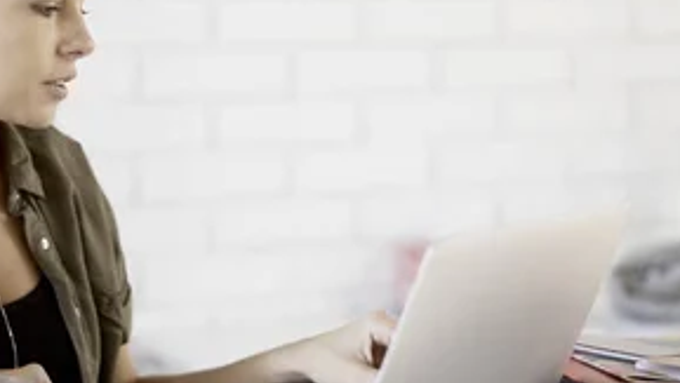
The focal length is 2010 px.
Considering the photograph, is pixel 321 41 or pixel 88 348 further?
pixel 321 41

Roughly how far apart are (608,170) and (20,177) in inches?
63.0

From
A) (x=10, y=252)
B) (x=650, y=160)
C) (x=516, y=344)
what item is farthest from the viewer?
(x=650, y=160)

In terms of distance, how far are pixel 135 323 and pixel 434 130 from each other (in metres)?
0.67

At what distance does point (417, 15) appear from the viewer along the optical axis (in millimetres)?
3606

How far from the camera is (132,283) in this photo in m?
3.39

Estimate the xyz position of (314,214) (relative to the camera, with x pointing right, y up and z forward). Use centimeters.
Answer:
(-5, -4, 354)

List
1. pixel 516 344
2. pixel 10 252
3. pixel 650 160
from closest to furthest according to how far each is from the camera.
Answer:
pixel 516 344, pixel 10 252, pixel 650 160

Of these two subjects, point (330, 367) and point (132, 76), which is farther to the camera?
point (132, 76)

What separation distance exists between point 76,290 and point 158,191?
0.83 meters

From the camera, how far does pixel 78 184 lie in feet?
8.66

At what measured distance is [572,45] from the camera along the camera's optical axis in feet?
12.4

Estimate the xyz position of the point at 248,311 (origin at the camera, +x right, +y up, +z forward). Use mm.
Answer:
(-160, -209, 3492)

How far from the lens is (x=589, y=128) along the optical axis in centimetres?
382

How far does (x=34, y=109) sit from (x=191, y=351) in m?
1.13

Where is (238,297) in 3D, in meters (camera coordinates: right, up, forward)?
(-0.18, -0.18, 3.48)

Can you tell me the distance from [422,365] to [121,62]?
165 centimetres

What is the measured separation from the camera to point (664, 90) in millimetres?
3902

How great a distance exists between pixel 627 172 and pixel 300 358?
5.47 feet

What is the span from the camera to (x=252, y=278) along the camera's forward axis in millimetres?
3496

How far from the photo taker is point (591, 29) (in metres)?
3.80

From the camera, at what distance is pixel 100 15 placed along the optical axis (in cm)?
330

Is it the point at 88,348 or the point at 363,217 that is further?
the point at 363,217
